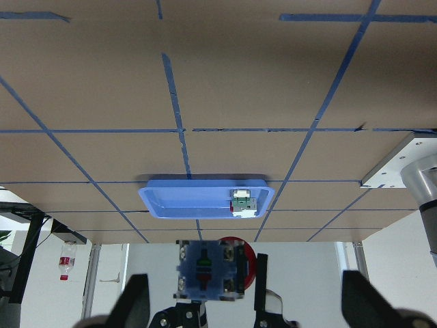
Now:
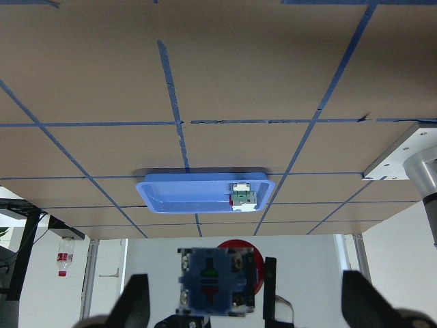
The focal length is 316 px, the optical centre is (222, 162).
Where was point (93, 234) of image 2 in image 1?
[95, 238]
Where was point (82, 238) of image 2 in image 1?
[84, 243]
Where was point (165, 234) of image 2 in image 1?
[166, 239]
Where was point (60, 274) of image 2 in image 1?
[62, 278]
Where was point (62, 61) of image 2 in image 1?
[71, 72]
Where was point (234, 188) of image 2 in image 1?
[234, 195]
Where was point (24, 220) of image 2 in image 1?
[27, 224]
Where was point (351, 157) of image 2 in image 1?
[349, 165]
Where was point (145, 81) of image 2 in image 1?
[149, 91]
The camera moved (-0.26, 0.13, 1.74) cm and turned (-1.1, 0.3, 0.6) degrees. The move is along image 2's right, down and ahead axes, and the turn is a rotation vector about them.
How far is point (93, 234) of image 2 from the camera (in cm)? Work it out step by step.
Same point in image 1: (95, 238)
Lens distortion: small
Corrected for the turn = (95, 238) rotated by (1.1, -0.3, -0.6) degrees = (94, 233)
Shift in x = 94 − 93 = 1 px, too small to triangulate
Depth ≈ 130.3 cm
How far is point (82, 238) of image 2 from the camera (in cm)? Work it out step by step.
Same point in image 1: (84, 243)
Lens distortion: small
Corrected for the turn = (84, 243) rotated by (1.1, -0.3, -0.6) degrees = (84, 238)
Shift in x = 84 − 82 = 2 px, too small to triangulate
Depth ≈ 141.1 cm
